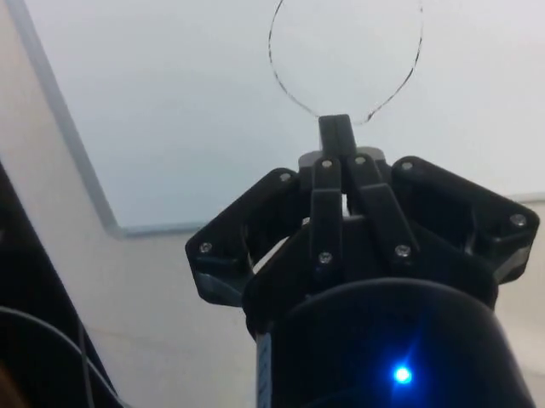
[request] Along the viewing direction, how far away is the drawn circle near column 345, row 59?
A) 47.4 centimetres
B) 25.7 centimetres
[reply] A
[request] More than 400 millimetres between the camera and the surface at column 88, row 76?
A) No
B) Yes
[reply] B
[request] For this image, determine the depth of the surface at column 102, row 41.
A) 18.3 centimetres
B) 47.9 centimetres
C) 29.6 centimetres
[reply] B
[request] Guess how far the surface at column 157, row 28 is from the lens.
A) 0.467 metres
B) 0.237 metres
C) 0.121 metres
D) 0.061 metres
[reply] A
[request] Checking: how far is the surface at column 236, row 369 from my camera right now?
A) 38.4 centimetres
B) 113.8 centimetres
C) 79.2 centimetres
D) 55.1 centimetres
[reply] C
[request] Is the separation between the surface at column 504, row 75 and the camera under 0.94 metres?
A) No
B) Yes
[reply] B
